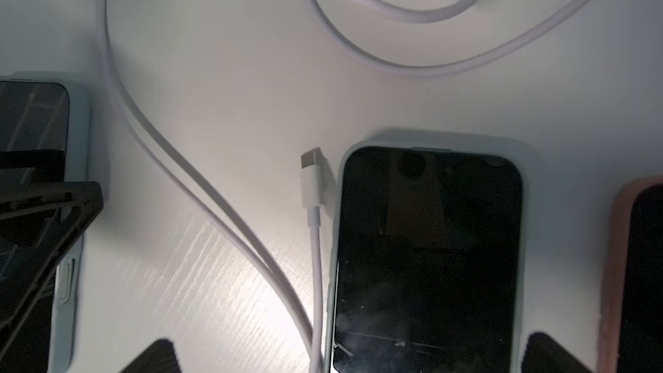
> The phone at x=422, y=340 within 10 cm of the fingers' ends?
yes
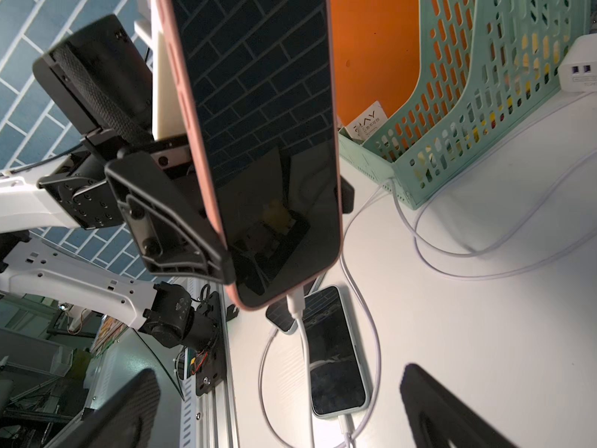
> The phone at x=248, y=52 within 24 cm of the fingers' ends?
yes
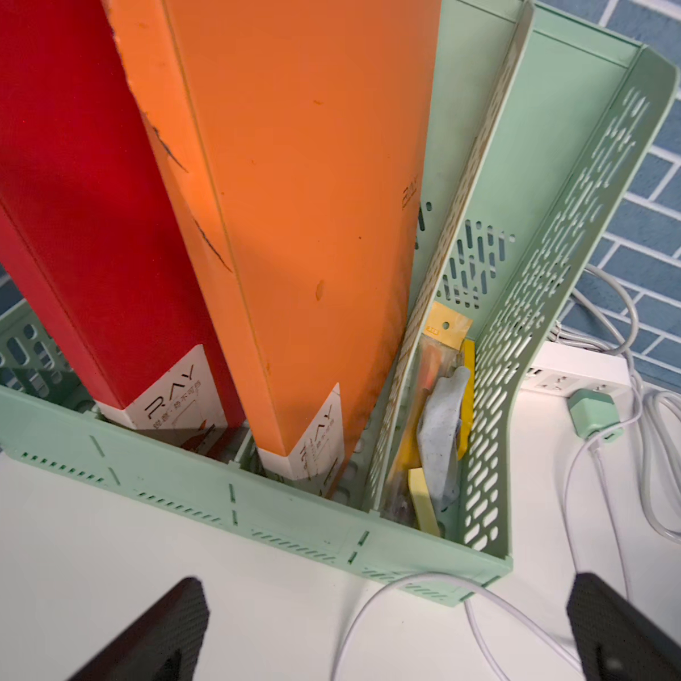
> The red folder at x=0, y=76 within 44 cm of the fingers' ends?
yes
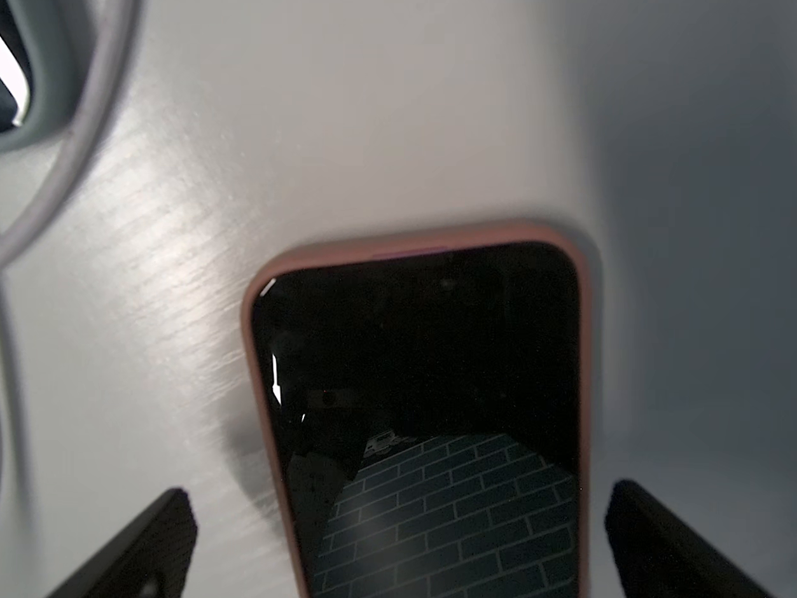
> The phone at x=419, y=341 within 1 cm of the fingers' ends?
no
